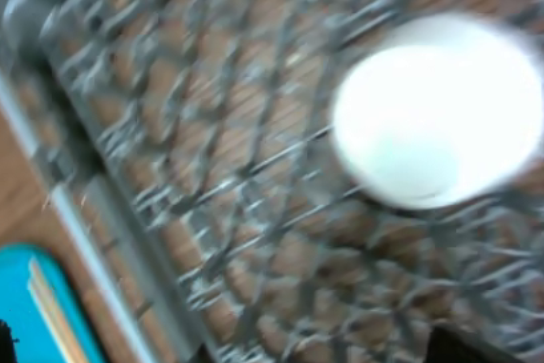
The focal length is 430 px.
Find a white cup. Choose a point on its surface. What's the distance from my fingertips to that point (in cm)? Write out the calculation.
Where the fingertips would meet: pixel (217, 345), depth ≈ 9.5 cm
White cup: pixel (444, 103), depth ≈ 22.8 cm
Forward = object depth - fingertip depth = 22.8 - 9.5 = 13.3 cm
Right of the fingertips ≈ 12.1 cm
Down from the fingertips ≈ -8.0 cm
Distance = √(forward² + right² + down²) = √(13.3² + 12.1² + (-8.0)²) = 19.7 cm
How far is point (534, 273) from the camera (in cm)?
31.1
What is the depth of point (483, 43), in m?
0.224
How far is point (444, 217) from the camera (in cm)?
32.7
